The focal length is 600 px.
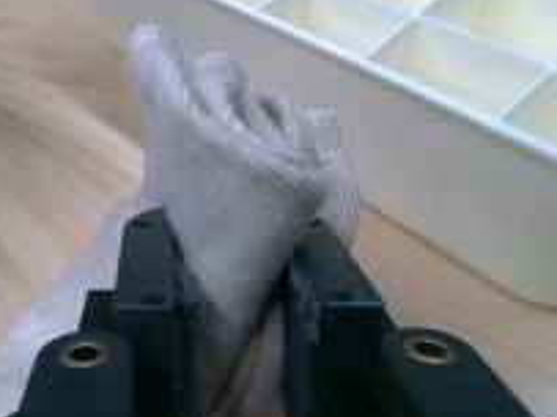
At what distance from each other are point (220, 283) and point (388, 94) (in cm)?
13.0

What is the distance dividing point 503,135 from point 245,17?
10.0cm

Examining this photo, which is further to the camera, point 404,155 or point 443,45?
point 443,45

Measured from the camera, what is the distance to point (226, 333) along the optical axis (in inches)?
3.37

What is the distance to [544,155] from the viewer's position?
174 mm

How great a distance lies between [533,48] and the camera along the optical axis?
30.8 cm

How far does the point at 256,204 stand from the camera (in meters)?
0.084

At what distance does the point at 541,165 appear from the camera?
17.7cm

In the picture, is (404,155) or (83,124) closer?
(404,155)

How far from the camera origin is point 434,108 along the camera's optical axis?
18.9 cm

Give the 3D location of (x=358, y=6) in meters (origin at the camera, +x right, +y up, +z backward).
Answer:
(0.034, 0.090, -0.276)

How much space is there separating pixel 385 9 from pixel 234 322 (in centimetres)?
21.4

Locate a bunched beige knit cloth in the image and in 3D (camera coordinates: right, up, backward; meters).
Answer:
(237, 179), at (-0.006, 0.004, -0.084)

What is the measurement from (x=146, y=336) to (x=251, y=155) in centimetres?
2.9

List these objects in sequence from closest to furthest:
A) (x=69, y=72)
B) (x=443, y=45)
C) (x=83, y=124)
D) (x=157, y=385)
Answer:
(x=157, y=385) → (x=443, y=45) → (x=83, y=124) → (x=69, y=72)

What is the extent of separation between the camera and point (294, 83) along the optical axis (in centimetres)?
23.3

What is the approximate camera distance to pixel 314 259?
0.282 ft

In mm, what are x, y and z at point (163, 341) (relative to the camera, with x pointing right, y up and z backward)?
(-14, -16, -70)
